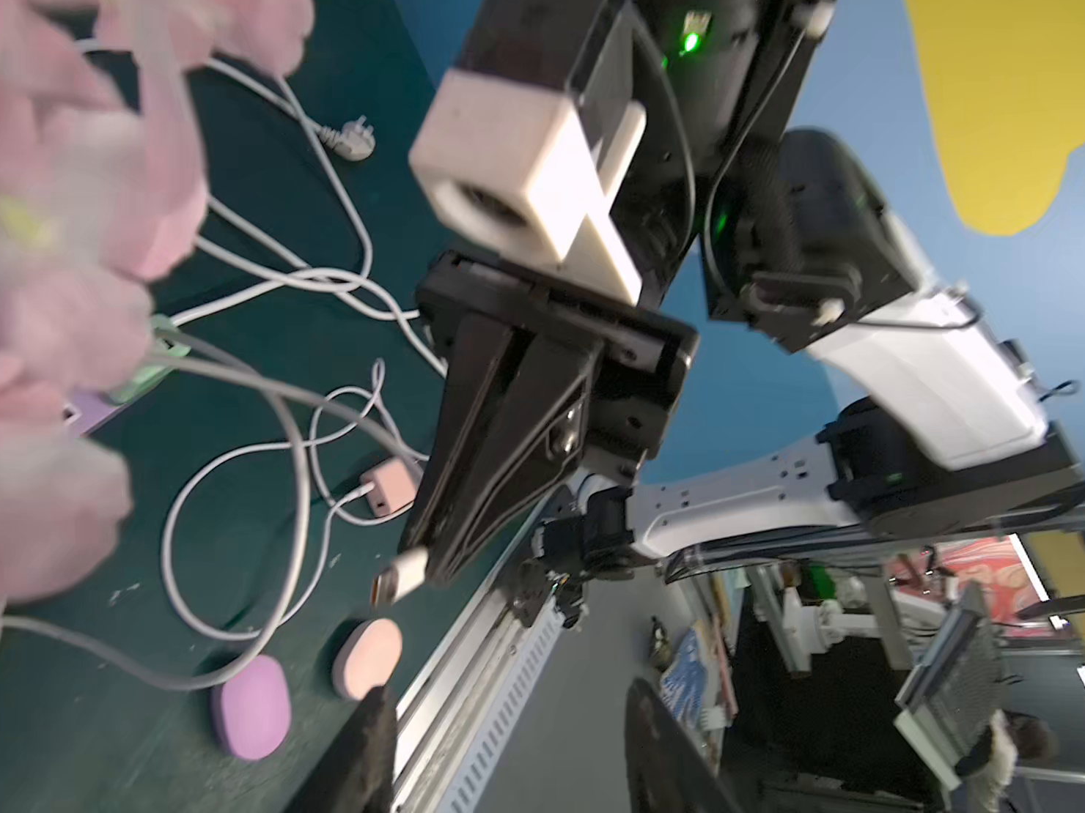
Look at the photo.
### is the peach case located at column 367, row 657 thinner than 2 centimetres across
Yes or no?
no

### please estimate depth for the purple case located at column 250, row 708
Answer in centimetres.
32.0 centimetres

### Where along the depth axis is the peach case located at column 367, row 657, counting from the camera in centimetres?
38.6 centimetres

